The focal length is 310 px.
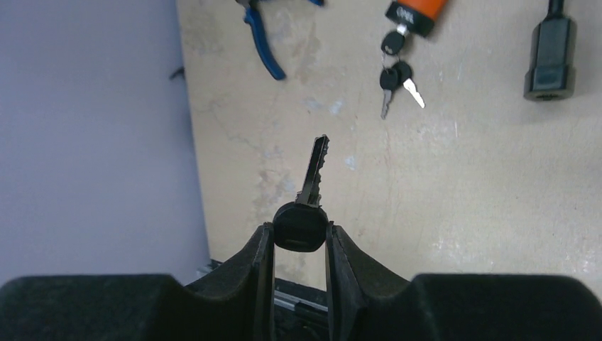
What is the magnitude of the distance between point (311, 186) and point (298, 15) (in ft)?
1.084

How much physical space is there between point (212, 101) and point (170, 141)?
0.421 ft

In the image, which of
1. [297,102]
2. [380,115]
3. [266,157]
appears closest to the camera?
[380,115]

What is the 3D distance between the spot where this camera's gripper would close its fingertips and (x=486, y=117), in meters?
0.227

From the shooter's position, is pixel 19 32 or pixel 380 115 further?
pixel 19 32

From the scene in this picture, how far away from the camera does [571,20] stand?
0.656ft

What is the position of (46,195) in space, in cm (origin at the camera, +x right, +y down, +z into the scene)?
(-37.9, 3.1, 44.4)

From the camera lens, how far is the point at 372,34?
0.337m

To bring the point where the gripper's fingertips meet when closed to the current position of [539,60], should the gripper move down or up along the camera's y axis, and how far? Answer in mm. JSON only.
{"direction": "up", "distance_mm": 104}

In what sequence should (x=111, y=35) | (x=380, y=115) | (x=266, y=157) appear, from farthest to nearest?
1. (x=111, y=35)
2. (x=266, y=157)
3. (x=380, y=115)

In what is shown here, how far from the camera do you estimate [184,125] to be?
2.000 feet

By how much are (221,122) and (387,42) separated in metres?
0.316

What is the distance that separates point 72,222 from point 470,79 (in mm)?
566

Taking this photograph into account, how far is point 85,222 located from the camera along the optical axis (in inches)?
18.92

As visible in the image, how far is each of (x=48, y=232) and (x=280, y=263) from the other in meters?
0.342

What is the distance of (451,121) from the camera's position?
0.299 m

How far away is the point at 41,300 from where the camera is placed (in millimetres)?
33

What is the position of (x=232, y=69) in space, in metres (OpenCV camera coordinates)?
(-0.118, -0.167, 0.488)

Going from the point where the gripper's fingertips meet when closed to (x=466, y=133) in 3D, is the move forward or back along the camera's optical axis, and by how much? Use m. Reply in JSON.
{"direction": "forward", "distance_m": 0.144}

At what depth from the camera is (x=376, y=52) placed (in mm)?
336

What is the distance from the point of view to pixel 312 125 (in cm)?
40.6

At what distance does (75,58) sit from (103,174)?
7.20 inches

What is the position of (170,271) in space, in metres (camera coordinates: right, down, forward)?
(-0.260, 0.184, 0.587)

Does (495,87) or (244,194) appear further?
(244,194)

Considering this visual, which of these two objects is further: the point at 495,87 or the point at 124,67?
the point at 124,67

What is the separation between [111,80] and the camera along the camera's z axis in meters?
0.509

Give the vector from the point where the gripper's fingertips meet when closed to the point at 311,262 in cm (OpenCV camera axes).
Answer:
(0.9, 9.9, 29.3)
